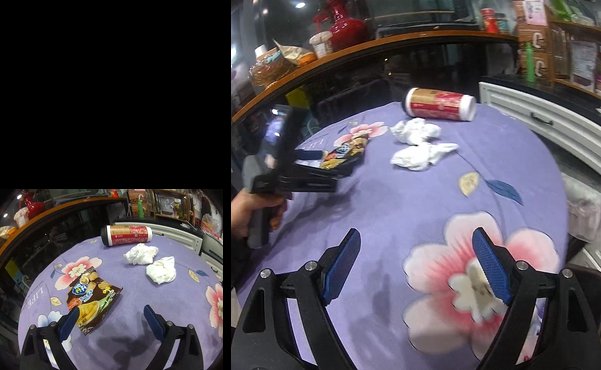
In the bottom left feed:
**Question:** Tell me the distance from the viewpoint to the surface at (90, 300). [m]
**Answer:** 0.151 m.

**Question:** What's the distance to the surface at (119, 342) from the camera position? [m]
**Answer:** 0.109 m.

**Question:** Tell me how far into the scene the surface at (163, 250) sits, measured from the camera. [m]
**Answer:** 0.238 m.

